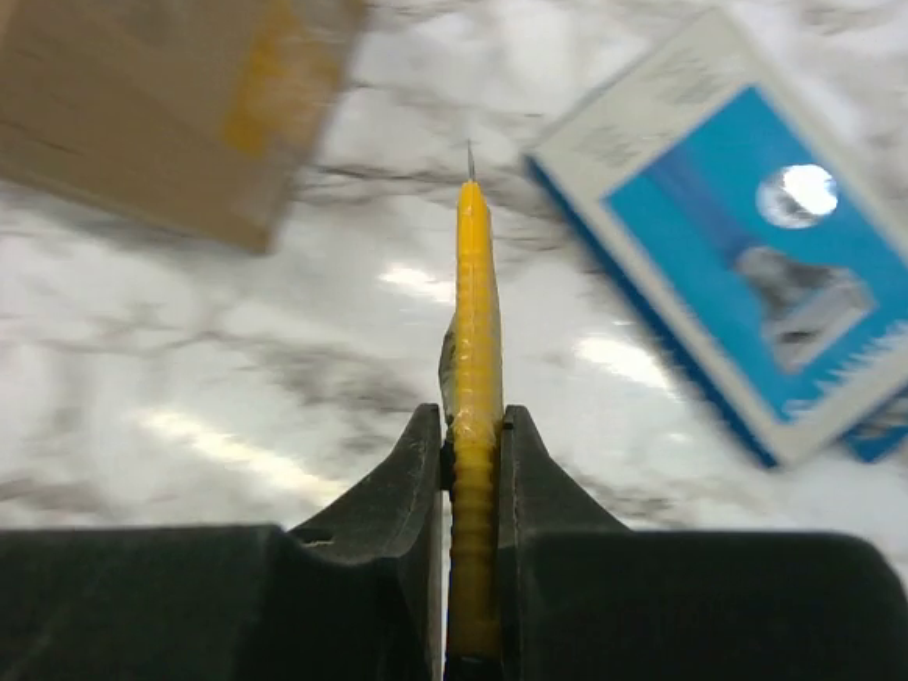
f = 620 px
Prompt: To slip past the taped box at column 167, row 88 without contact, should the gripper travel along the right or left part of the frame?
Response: right

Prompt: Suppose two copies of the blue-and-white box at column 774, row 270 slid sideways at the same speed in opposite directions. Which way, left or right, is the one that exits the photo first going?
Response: right

